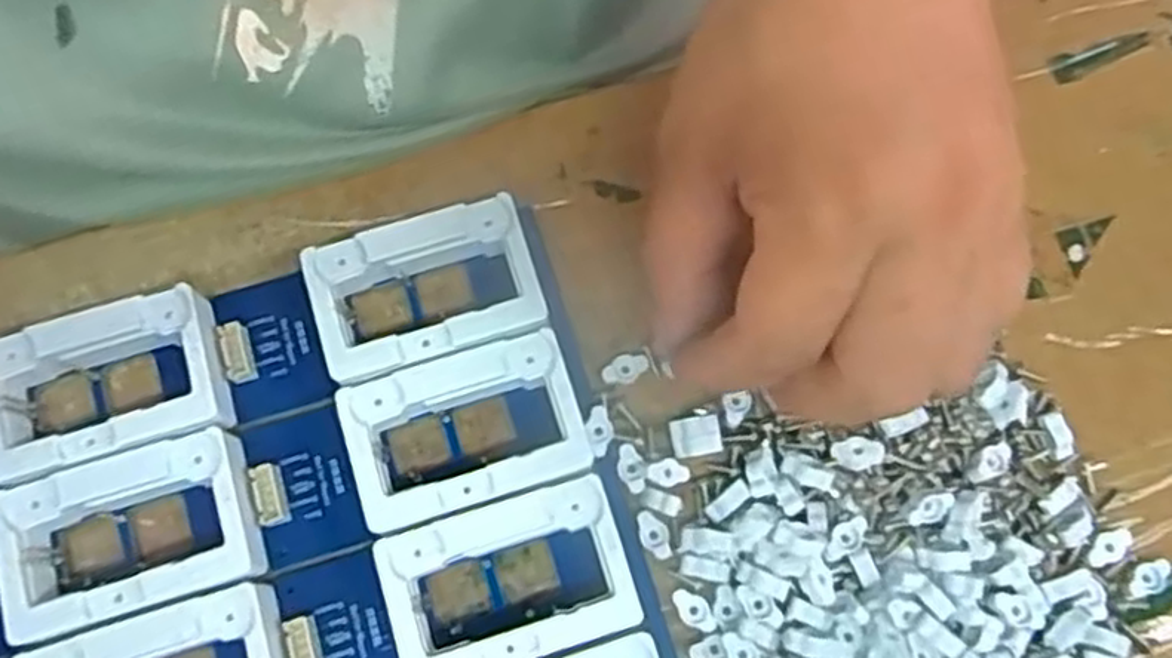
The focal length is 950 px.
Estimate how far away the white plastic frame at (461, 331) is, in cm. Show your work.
Edges: (315, 321), (531, 255)
Real span ≈ 6.4 cm
Span in the image = √((531 - 315)² + (321 - 255)²) = 226 px
Distance from the camera = focal length × real span / span in the image = 950 × 6.4 / 226 = 26.9 cm
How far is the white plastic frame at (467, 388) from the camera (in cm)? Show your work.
Edges: (352, 465), (575, 394)
Real span ≈ 6.3 cm
Span in the image = √((575 - 352)² + (465 - 394)²) = 234 px
Distance from the camera = focal length × real span / span in the image = 950 × 6.3 / 234 = 25.6 cm
